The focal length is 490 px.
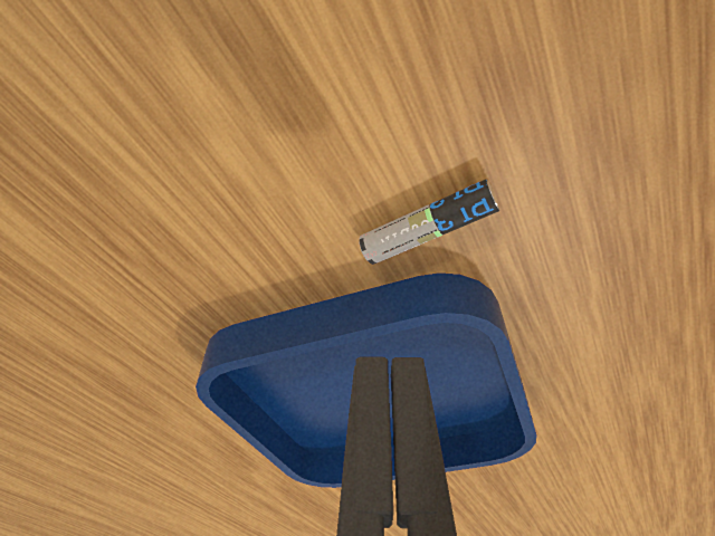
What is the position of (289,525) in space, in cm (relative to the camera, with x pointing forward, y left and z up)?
(36.4, 5.0, -19.0)

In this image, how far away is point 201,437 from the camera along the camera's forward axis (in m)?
0.268

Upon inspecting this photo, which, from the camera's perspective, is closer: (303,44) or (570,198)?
(303,44)

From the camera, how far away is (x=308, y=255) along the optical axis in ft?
0.565

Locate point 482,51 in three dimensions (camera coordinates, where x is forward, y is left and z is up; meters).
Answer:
(0.123, -0.031, 0.054)

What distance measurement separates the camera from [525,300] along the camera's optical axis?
188 millimetres

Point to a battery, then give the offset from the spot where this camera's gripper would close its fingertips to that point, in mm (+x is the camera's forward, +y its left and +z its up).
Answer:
[429,222], offset (24, -14, 39)

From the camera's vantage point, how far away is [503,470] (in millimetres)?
293

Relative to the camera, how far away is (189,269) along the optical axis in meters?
0.178

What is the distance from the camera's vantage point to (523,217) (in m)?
0.159

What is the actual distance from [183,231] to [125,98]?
47 mm

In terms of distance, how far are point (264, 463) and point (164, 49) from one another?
239 millimetres

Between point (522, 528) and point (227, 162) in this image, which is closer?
point (227, 162)

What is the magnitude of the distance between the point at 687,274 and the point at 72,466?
1.098 ft

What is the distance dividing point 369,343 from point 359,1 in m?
0.128

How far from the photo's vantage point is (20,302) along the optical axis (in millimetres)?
191

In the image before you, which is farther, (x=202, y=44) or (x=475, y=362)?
(x=475, y=362)

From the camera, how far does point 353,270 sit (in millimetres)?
177

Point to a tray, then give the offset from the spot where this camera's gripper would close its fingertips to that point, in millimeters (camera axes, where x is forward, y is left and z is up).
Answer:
(318,383), offset (99, 26, -27)
